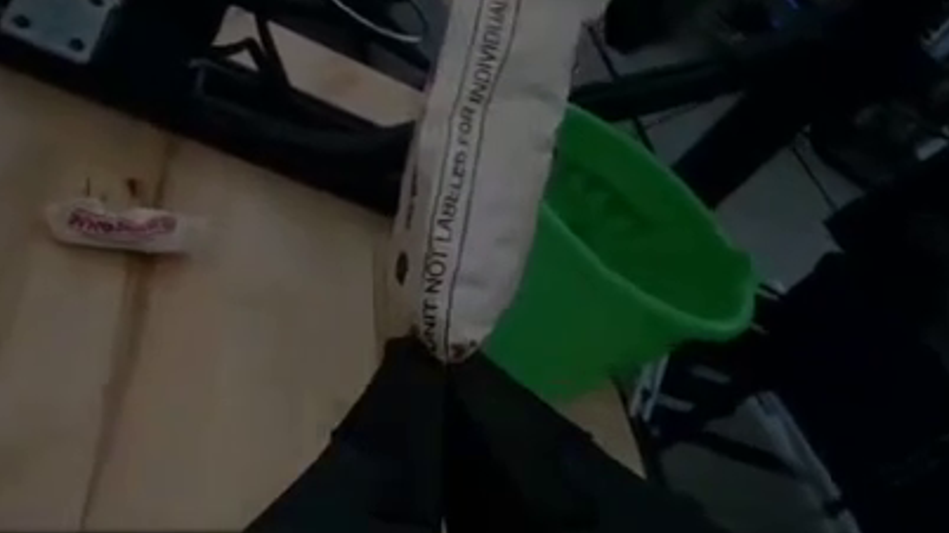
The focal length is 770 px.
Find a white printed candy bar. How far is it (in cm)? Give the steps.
Location: (527, 5)
Edge pixels: (418, 126), (549, 167)
Span in pixels = sqrt((549 - 418)^2 + (167 - 126)^2) = 137 px
Real span ≈ 1.9 cm
Distance from the camera = focal length * real span / span in pixels = 770 * 1.9 / 137 = 10.7 cm
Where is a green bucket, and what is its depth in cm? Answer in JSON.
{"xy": [600, 314], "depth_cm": 36.6}
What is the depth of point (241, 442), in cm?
34.9
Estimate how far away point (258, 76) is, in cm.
51.1
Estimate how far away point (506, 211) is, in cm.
10.3
